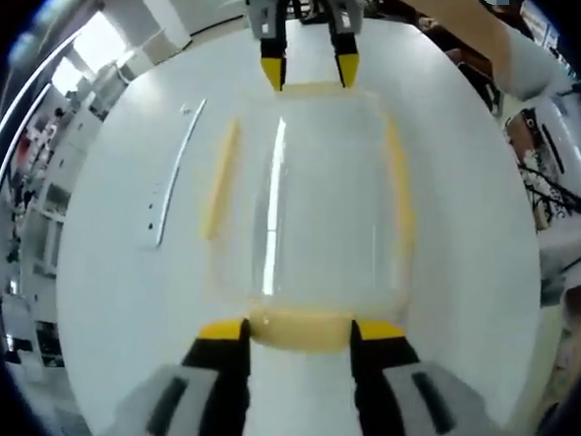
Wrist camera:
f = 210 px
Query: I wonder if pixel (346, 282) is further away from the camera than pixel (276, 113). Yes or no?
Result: no
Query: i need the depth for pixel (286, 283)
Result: 197 mm
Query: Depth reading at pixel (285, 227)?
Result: 217 mm
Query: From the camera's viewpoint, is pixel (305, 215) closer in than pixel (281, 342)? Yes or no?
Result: no
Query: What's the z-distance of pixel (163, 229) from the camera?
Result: 249 mm
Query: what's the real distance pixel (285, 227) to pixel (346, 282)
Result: 84 mm
